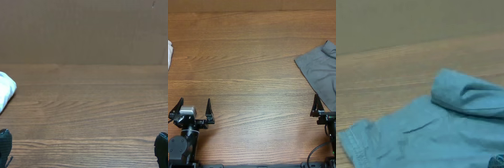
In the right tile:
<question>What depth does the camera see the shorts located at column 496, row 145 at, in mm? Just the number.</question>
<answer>360</answer>
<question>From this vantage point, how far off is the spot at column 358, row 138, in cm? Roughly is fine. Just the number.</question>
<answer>38</answer>
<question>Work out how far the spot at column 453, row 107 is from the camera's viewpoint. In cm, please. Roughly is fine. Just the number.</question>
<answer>40</answer>
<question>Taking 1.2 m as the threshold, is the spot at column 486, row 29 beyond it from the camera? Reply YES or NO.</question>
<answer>NO</answer>
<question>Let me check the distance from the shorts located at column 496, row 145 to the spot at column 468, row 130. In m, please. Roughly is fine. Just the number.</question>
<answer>0.03</answer>
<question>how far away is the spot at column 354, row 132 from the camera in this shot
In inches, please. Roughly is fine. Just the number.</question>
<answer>15</answer>
